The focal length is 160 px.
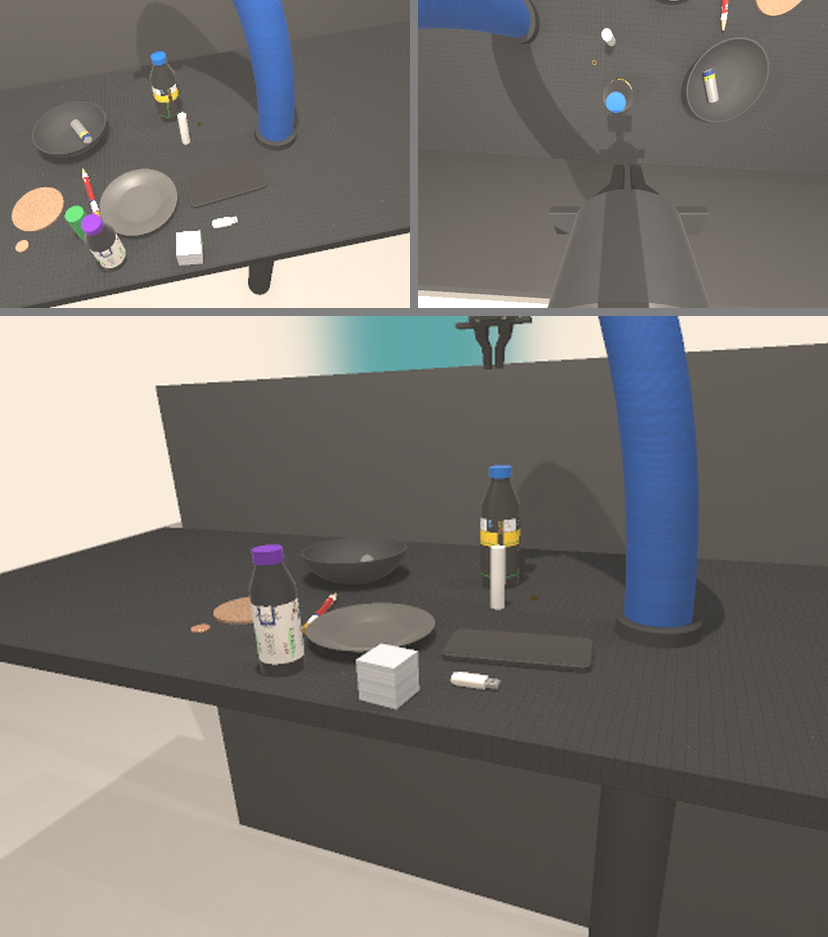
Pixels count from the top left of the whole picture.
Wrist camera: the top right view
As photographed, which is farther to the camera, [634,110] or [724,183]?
[724,183]

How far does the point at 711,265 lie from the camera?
0.305 m

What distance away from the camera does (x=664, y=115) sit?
415 millimetres

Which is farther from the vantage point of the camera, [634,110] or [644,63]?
[634,110]

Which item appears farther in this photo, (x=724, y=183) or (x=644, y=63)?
(x=724, y=183)

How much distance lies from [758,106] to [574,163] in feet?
1.872

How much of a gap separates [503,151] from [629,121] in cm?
39.2

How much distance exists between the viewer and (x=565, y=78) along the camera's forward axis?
382mm

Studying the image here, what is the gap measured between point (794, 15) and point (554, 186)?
0.673 meters

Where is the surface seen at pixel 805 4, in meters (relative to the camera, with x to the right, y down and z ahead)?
(0.348, -0.285, 0.305)

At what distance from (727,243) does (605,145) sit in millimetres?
371

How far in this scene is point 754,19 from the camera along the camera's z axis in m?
0.318

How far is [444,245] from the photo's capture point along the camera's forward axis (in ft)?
1.019

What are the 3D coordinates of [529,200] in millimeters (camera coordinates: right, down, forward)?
(-246, 123, 421)

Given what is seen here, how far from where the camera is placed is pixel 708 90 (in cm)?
36.3

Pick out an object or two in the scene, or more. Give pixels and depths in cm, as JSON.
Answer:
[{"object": "cylinder", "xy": [608, 37], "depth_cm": 27.4}, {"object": "battery", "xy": [710, 85], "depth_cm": 35.5}, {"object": "bowl", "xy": [732, 78], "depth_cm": 36.6}, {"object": "bottle", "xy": [617, 97], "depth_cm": 23.9}]

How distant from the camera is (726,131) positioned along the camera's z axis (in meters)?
0.431

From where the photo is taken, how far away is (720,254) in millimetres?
326
